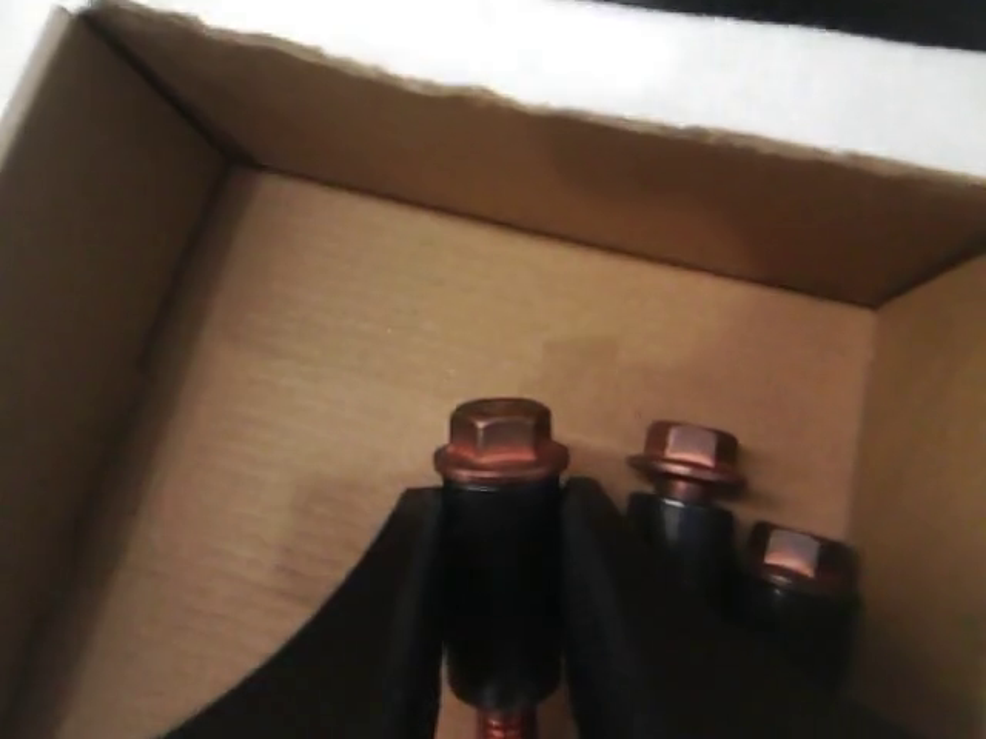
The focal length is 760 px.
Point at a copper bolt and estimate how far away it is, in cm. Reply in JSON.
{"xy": [501, 442], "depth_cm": 10.7}
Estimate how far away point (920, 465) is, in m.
0.124
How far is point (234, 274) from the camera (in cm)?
16.6
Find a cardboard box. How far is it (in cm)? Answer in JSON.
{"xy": [279, 250], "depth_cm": 16.7}
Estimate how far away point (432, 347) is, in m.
0.160
